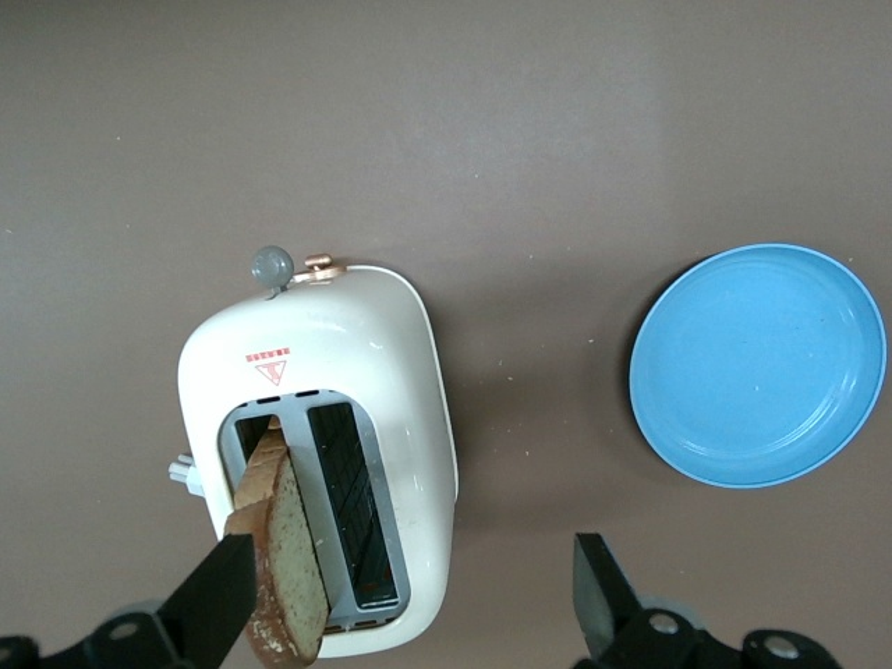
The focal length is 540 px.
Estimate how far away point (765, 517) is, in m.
0.47
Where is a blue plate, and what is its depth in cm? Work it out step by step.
Location: (757, 372)
Edges: (758, 245), (758, 485)
Apparent size = 485 - 245 = 240 px
True size ~ 19.6 cm
Distance from the camera = focal length * true size / apparent size = 540 * 19.6 / 240 = 44.1 cm
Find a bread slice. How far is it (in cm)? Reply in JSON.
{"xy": [286, 626], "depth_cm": 25.4}
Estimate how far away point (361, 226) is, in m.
0.43
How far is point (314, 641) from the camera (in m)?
0.28
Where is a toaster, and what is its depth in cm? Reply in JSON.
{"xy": [326, 356], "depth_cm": 28.1}
